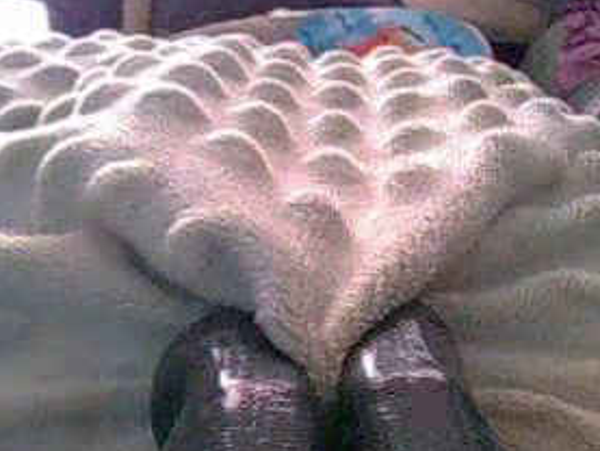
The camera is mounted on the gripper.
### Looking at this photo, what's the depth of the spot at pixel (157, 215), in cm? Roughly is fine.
Around 11 cm.

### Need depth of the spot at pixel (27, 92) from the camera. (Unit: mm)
163 mm.

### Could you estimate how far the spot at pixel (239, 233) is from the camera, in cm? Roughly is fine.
Its depth is about 10 cm.

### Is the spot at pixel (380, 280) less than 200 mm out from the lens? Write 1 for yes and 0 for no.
1

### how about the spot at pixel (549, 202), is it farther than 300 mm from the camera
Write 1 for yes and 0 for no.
0

